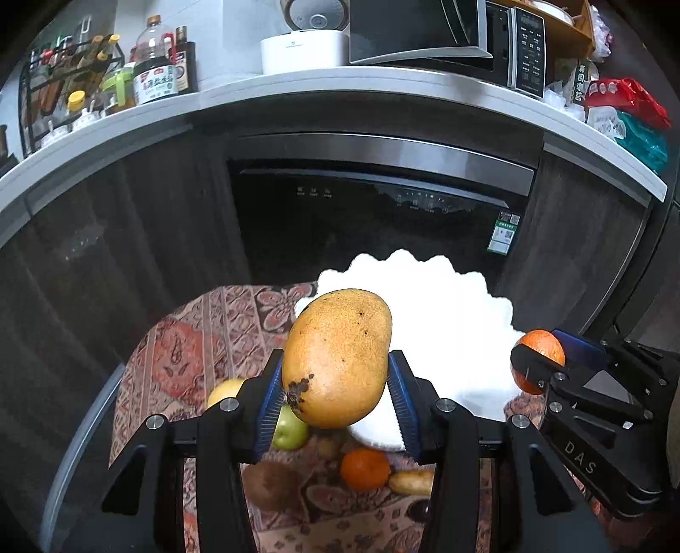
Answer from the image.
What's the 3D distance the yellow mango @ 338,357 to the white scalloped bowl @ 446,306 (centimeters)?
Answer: 31.1
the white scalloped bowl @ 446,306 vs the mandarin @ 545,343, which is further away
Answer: white scalloped bowl
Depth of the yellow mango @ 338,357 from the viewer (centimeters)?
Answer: 9.5
